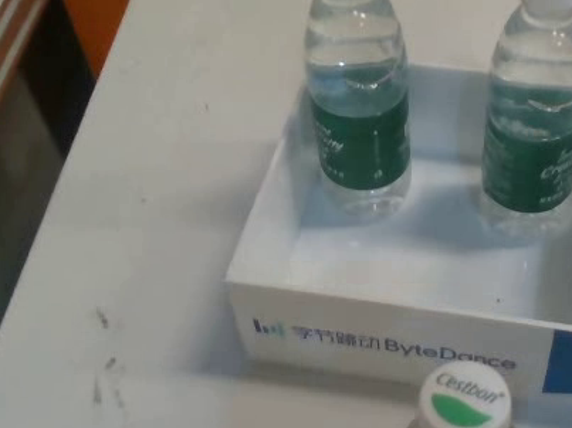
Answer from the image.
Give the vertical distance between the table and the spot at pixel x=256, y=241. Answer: 0.066 m
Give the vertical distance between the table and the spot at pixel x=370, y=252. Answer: 0.000 m
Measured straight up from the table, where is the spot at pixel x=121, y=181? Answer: 0.000 m
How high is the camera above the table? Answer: 0.445 m
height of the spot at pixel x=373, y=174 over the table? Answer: 0.049 m
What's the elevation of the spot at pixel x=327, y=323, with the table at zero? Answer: 0.054 m
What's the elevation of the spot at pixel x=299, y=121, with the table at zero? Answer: 0.075 m
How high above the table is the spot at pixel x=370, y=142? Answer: 0.076 m
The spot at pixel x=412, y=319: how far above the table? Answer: 0.069 m
